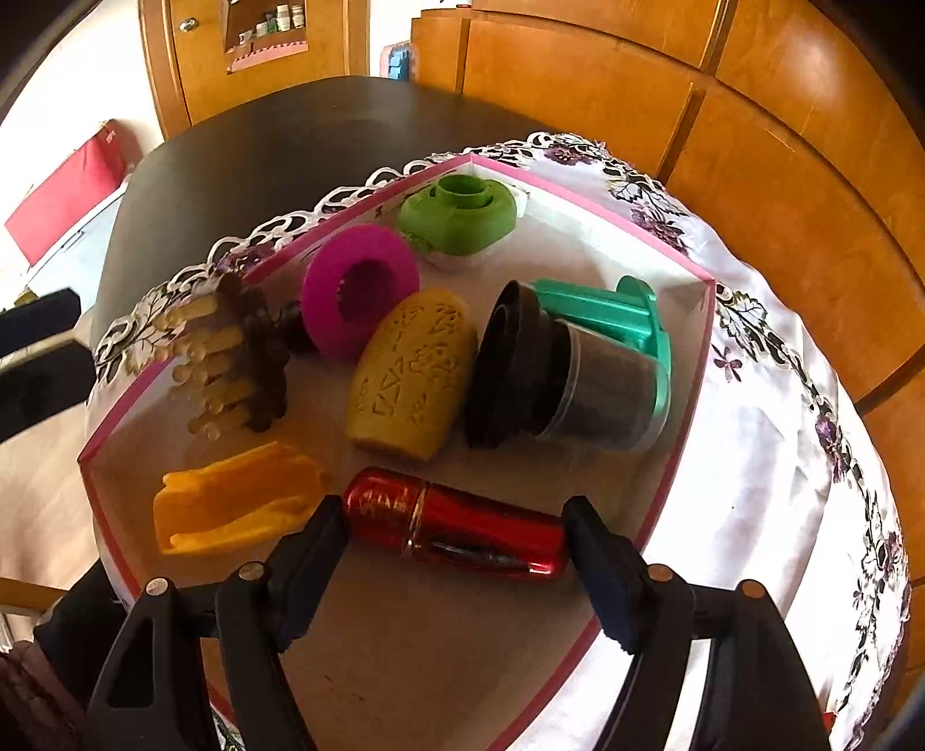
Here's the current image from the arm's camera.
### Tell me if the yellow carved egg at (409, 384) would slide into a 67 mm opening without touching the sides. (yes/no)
yes

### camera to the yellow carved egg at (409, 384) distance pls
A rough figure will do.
That's 116 mm.

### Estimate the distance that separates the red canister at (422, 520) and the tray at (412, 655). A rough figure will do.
They're about 54 mm apart.

